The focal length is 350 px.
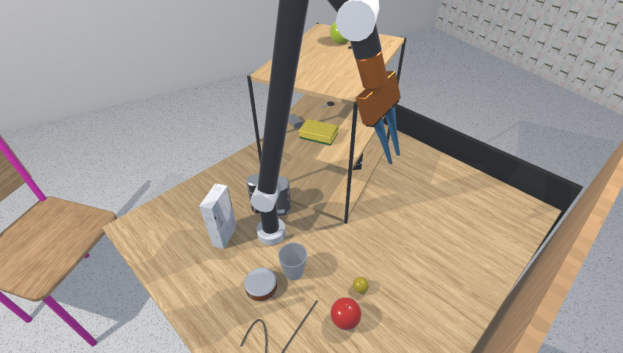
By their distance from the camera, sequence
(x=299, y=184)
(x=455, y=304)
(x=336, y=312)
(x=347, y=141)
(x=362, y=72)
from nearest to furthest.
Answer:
(x=362, y=72)
(x=336, y=312)
(x=455, y=304)
(x=347, y=141)
(x=299, y=184)

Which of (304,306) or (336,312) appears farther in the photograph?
(304,306)

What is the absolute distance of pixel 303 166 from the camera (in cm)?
129.8

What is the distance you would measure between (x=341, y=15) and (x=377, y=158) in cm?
79.7

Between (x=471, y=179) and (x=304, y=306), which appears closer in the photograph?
(x=304, y=306)

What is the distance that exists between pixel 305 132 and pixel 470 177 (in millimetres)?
638

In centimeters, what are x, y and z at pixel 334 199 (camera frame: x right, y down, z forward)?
(7.7, 7.7, 117.5)

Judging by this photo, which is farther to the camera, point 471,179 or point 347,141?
point 471,179

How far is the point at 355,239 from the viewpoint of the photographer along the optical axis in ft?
3.512

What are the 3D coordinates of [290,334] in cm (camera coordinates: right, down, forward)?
(-5.1, 38.7, 86.3)

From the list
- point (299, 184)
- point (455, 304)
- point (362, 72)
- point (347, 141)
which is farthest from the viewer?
point (299, 184)

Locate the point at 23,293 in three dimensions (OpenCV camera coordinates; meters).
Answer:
(-1.064, 0.432, 1.304)

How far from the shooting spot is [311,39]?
1.091 m

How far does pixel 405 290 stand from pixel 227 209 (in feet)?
1.776

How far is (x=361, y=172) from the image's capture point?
1271 mm

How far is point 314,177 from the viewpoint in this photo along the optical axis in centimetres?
125.4

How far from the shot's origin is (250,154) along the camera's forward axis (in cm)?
137.3

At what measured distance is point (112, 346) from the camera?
1.610m

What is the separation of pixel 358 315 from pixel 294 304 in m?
0.177

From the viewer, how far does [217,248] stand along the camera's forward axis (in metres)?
1.052

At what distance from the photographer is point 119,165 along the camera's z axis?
253.3 cm

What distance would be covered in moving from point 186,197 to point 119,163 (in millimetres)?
1653

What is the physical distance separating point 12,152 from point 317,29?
1.362m
